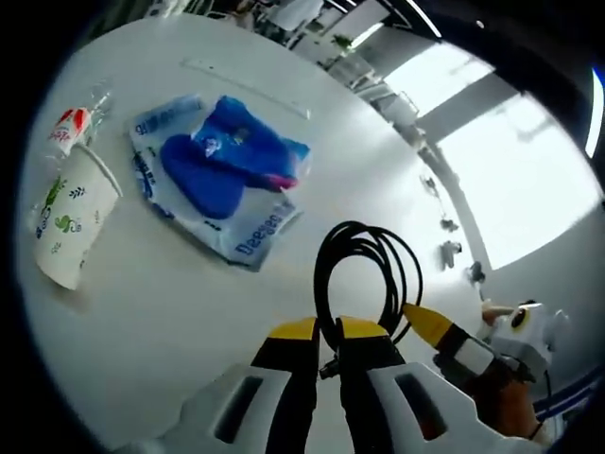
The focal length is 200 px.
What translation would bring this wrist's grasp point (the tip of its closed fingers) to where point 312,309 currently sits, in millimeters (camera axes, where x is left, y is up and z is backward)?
(8, -28, -74)

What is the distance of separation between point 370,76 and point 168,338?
348.0 cm

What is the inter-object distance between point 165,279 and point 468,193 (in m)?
2.544

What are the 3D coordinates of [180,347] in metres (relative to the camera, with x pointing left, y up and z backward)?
(0.106, -0.085, -0.103)

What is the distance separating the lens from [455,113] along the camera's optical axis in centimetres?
198.0

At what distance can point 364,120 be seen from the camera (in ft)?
2.130

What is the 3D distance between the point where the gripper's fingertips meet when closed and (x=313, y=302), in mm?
81

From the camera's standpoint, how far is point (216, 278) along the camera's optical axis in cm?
14.9

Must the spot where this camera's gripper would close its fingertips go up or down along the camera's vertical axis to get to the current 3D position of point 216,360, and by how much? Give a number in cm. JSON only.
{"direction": "down", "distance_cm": 4.9}

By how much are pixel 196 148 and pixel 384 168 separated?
1.610 ft

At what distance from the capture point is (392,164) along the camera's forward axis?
61.6 centimetres

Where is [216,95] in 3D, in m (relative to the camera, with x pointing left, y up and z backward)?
(0.166, 0.217, -0.227)

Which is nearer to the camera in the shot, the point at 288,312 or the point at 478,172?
the point at 288,312

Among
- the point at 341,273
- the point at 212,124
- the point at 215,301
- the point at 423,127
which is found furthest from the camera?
the point at 423,127

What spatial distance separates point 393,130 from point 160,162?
3.809 feet

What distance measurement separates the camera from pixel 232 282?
0.156m

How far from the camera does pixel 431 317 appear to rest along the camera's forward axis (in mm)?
140

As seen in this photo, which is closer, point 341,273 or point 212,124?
point 212,124

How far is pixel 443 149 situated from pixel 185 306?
2890mm

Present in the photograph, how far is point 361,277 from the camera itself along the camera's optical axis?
27.0cm

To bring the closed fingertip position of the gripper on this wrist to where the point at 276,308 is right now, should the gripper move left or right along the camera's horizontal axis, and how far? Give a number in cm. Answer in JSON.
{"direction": "left", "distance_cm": 4.0}

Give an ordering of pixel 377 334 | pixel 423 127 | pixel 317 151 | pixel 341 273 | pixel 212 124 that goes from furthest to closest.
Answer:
pixel 423 127 > pixel 317 151 > pixel 341 273 > pixel 212 124 > pixel 377 334

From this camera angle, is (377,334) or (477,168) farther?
(477,168)

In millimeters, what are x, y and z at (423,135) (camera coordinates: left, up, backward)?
(-1075, 1038, -1757)

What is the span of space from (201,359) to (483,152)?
2.784 m

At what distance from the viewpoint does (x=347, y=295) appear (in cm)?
23.9

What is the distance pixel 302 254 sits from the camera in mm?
220
